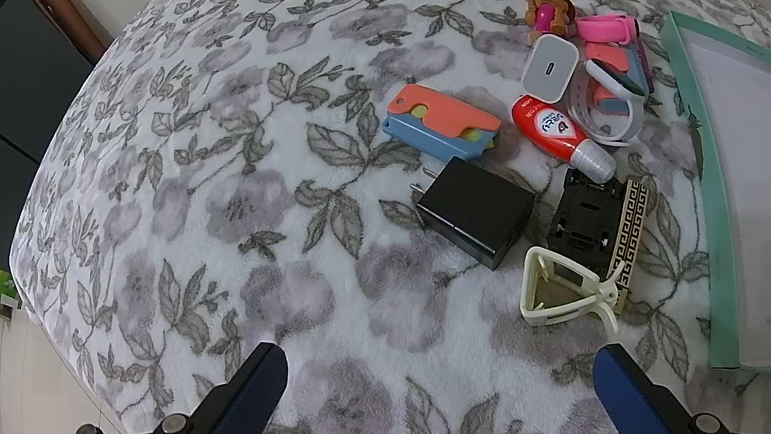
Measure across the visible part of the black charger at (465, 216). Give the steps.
Real size ≈ 4.1 cm
Edges: (449, 240), (494, 173)
Apparent size = √((494 - 449)² + (240 - 173)²) = 81 px
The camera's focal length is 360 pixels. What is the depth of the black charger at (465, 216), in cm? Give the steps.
Depth = focal length · real size / apparent size = 360 · 4.1 / 81 = 18.2 cm
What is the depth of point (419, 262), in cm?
19.5
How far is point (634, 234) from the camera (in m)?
0.17
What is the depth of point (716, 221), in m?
0.17
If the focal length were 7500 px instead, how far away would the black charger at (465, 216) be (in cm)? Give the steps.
Depth = focal length · real size / apparent size = 7500 · 4.1 / 81 = 379.6 cm
